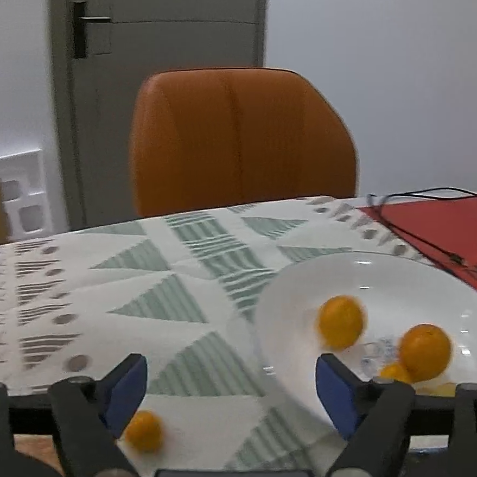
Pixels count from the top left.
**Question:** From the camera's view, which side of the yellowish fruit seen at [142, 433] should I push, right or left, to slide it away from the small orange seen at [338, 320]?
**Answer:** right

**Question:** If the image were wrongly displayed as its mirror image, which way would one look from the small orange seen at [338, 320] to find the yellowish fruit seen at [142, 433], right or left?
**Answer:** right

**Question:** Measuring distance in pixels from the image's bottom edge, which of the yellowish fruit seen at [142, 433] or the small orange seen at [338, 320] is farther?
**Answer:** the small orange

